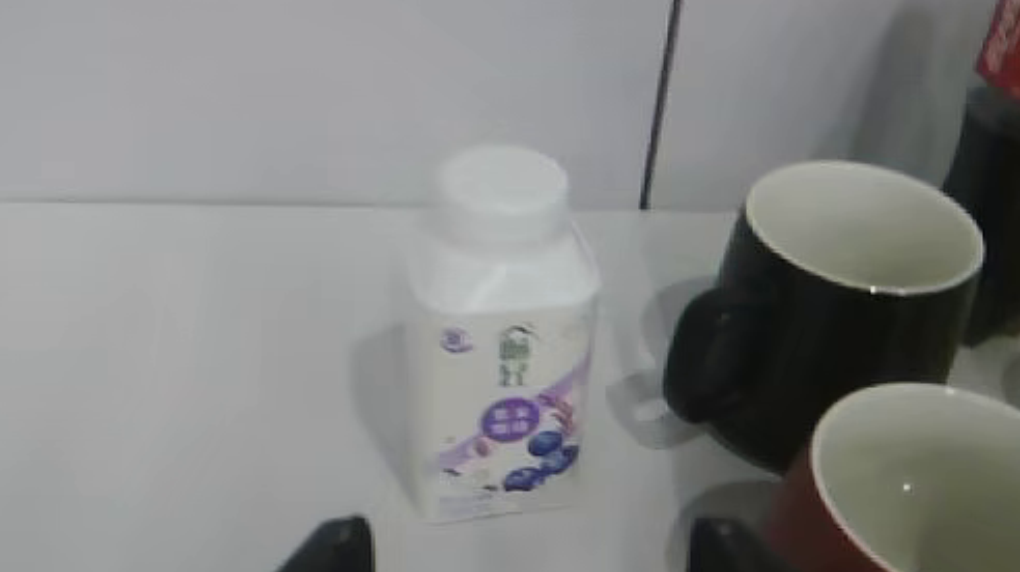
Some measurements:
> After the wrist spins the camera 180 degrees about its viewing axis, where does the red cup appear, right or left?
left
> Suppose the image is cut down the middle and the two halves trade places. Would the black mug then sit in the right-hand half?
no
